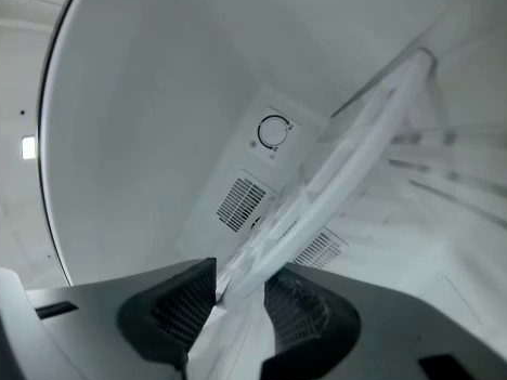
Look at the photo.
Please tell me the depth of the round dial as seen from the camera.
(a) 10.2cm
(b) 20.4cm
b
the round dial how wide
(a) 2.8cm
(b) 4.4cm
b
